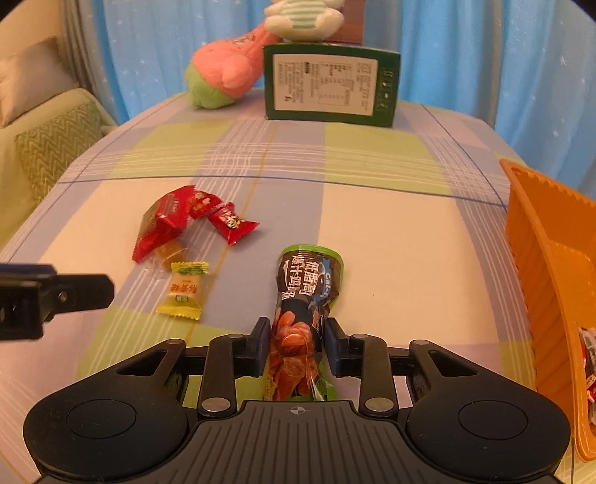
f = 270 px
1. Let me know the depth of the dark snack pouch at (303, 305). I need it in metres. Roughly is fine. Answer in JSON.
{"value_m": 0.14}
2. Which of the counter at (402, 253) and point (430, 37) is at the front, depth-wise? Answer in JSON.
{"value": "counter at (402, 253)"}
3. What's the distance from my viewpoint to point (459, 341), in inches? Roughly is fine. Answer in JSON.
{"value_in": 6}
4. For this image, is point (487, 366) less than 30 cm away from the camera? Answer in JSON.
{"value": true}
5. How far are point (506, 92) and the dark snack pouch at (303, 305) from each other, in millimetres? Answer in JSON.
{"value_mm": 757}
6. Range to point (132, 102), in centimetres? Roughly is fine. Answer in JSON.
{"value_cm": 98}
